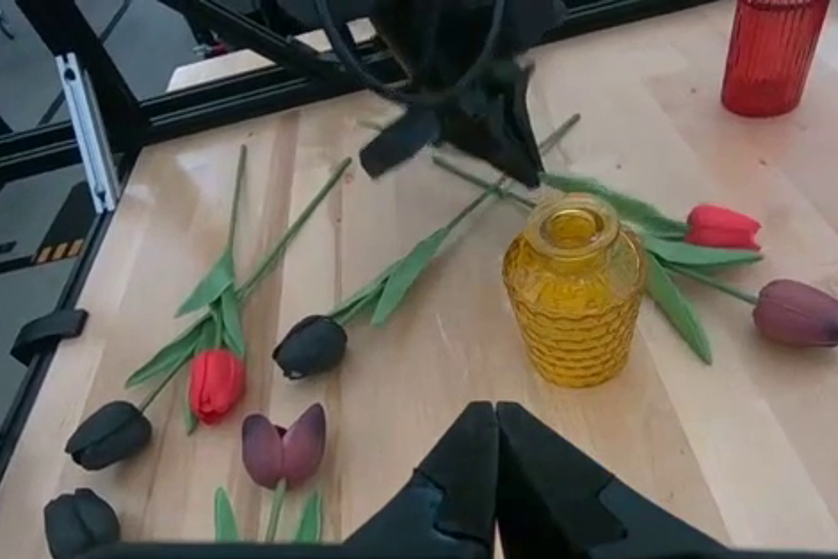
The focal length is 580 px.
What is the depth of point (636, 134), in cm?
46.3
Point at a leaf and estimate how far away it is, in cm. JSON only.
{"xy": [411, 266], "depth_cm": 40.0}
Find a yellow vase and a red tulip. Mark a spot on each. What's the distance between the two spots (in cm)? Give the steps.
Yellow vase: pixel (573, 259), depth ≈ 26.2 cm
Red tulip: pixel (217, 367), depth ≈ 35.5 cm
Offset across the image ≈ 20.7 cm
Depth offset = 35.5 - 26.2 = 9.3 cm
Total distance = √(offset across the image² + depth offset²) = √(20.7² + 9.3²) = 22.7 cm
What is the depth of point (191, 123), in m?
0.607
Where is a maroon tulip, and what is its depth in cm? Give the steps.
Pixel: (803, 319)
Opposite edges: (794, 345), (813, 288)
Span in the image = √((813 - 794)² + (345 - 288)²) = 60 px
Actual span ≈ 3.2 cm
Depth = focal length · actual span / span in the image = 580 · 3.2 / 60 = 30.9 cm
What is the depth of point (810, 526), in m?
0.258
